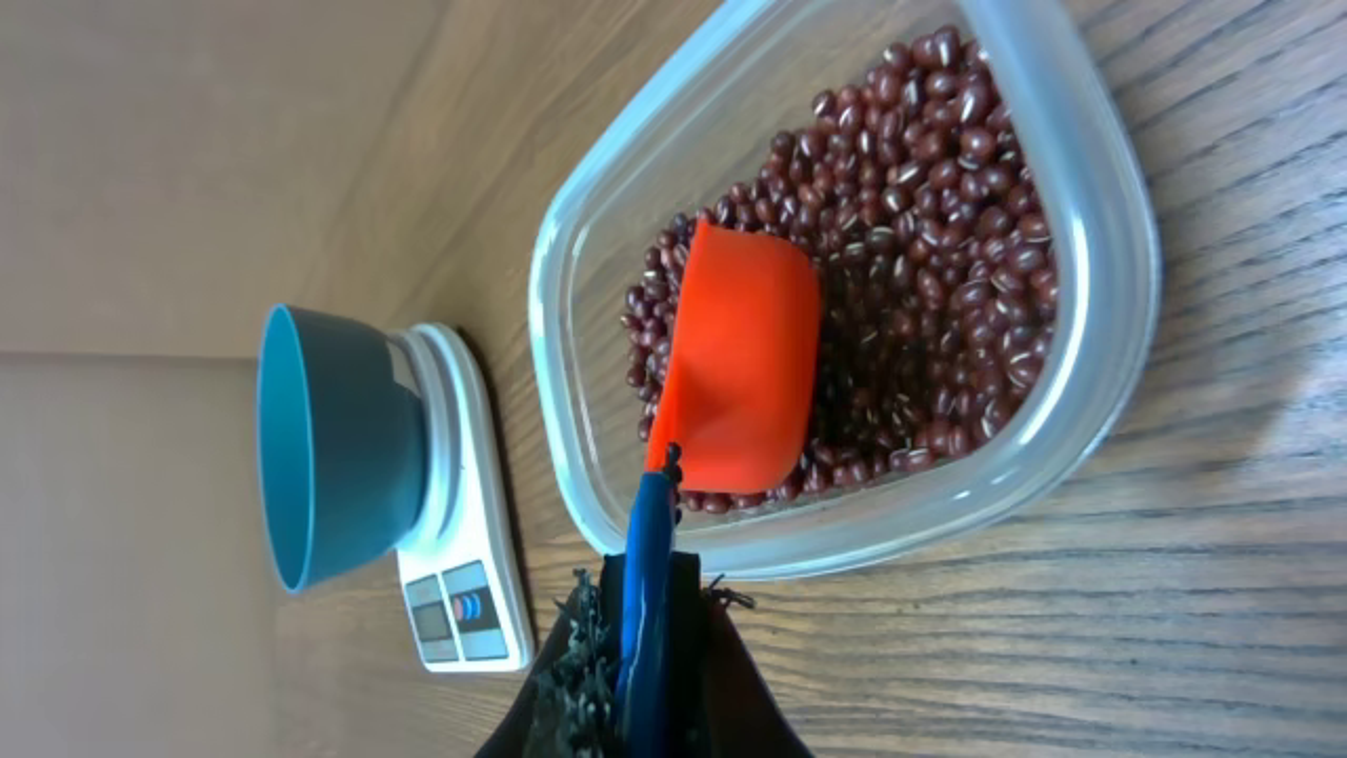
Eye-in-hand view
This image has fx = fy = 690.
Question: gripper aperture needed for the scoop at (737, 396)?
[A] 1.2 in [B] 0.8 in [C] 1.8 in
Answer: [A] 1.2 in

